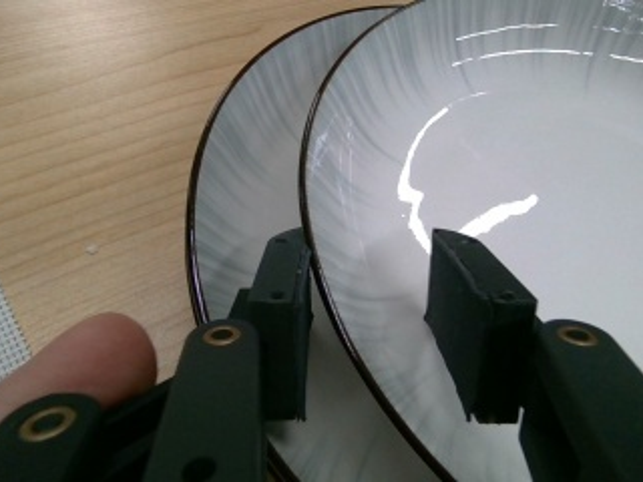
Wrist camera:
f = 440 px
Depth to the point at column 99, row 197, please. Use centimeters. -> The camera is 13.6cm from the point at column 99, row 197.
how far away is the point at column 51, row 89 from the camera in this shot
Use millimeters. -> Around 152mm.
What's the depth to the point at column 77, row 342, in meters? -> Maybe 0.069m.
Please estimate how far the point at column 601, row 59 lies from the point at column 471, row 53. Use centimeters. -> My estimate is 6.1cm.
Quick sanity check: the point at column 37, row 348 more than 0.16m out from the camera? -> nope
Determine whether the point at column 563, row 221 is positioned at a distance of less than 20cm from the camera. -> yep
